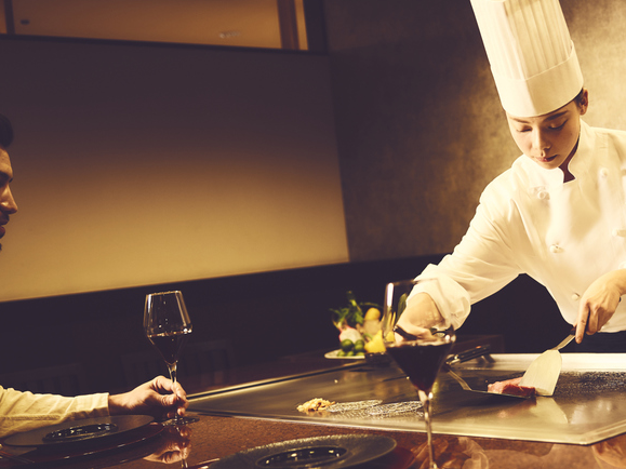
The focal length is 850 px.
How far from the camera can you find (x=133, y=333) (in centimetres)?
430

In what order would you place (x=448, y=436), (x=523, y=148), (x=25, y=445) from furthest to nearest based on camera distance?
(x=523, y=148) → (x=25, y=445) → (x=448, y=436)

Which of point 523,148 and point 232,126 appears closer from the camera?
point 523,148

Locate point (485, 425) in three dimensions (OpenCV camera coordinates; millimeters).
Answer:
(268, 296, 1306)

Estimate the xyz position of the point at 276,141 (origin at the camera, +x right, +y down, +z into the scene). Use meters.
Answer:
(-0.21, -0.54, 4.99)

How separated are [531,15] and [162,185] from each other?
2789 millimetres

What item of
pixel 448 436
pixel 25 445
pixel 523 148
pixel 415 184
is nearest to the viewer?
pixel 448 436

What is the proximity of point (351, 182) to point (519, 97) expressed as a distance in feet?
9.76

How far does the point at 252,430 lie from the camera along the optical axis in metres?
1.58

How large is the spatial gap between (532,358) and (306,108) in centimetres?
342

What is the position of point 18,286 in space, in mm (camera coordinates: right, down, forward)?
(-1334, 239, 4138)

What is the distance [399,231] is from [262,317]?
0.91 m

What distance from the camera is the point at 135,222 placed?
452cm

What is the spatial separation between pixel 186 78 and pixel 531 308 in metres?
2.20

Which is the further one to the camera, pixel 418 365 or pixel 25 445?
pixel 25 445

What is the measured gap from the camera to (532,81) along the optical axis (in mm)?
2169

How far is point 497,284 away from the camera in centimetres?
248

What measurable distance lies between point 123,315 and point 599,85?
2517 mm

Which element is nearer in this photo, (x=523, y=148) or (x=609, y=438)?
(x=609, y=438)

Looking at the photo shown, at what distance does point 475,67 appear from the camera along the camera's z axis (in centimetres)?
438

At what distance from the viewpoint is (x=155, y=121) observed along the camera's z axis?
4.60 meters

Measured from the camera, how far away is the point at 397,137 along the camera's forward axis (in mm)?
4836

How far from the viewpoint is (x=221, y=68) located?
15.8ft
